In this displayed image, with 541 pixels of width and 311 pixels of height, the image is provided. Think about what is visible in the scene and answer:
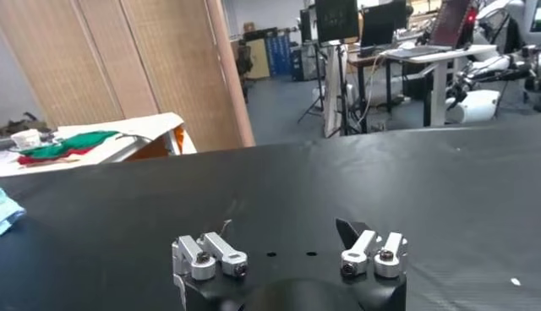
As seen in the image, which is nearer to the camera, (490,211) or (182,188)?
(490,211)

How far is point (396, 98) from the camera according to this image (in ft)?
11.568

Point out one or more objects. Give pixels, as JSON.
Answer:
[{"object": "blue fabric", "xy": [9, 210]}]

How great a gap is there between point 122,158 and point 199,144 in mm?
1096

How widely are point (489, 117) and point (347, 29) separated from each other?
5.131 feet

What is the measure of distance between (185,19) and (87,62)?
856 mm

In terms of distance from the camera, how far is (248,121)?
5.498 feet

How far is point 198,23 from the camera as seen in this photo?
1810 millimetres

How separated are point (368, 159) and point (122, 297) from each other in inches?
16.41

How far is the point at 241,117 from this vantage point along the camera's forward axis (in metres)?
1.753

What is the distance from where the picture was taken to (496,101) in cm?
240.0

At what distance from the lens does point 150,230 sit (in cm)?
42.5

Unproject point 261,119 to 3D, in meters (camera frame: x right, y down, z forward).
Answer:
(-0.153, -0.591, 4.059)

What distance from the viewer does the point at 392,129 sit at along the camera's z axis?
276.3cm

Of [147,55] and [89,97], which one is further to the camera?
[89,97]

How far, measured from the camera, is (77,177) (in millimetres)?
697

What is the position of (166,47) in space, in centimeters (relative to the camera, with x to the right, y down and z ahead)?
(-68.1, -72.8, 179.3)

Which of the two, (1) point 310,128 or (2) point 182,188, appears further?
(1) point 310,128
